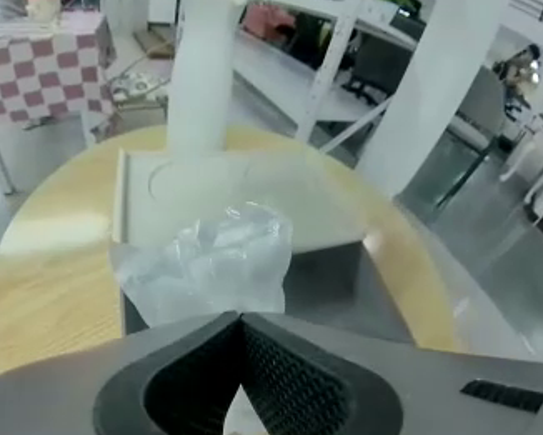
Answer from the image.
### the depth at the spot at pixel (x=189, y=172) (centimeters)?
Approximately 25.2 centimeters.

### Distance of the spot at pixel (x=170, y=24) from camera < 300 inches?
yes

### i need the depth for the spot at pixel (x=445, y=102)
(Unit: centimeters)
Somewhere near 94.9 centimeters.

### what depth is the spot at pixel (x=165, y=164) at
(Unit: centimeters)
It's roughly 24.8 centimeters from the lens.

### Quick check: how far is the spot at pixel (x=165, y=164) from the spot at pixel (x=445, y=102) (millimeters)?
Best guess: 1207 millimeters.

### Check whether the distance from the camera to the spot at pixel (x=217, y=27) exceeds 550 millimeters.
no

